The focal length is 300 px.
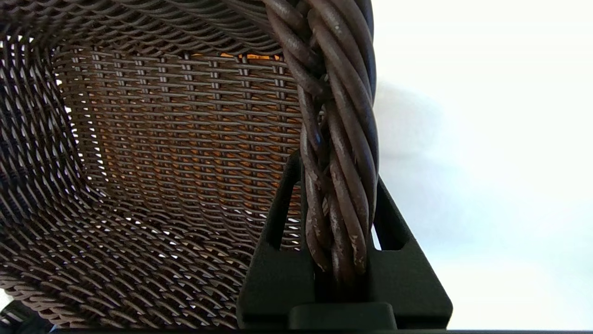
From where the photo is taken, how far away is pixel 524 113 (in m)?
0.35

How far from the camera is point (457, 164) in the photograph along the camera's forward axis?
399mm

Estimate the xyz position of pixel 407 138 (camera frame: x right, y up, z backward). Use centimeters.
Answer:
(15.1, 3.8, -41.0)

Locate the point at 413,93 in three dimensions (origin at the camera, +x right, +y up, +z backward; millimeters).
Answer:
(153, 95, -390)

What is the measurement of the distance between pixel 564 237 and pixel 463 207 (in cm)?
11.7

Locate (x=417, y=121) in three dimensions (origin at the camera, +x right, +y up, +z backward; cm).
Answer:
(16.0, 6.1, -39.8)

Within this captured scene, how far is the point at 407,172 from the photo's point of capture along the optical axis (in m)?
0.42

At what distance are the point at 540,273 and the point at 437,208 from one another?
0.15m

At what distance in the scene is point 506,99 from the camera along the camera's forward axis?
352 millimetres

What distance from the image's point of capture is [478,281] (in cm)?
42.6

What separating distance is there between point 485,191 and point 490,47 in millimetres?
182

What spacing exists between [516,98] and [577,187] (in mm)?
129

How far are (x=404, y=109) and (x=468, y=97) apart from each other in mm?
76

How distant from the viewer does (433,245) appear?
1.442 ft

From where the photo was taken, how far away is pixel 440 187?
16.34 inches

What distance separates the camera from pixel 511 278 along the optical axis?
1.338ft

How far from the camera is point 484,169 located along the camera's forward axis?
38.9 cm
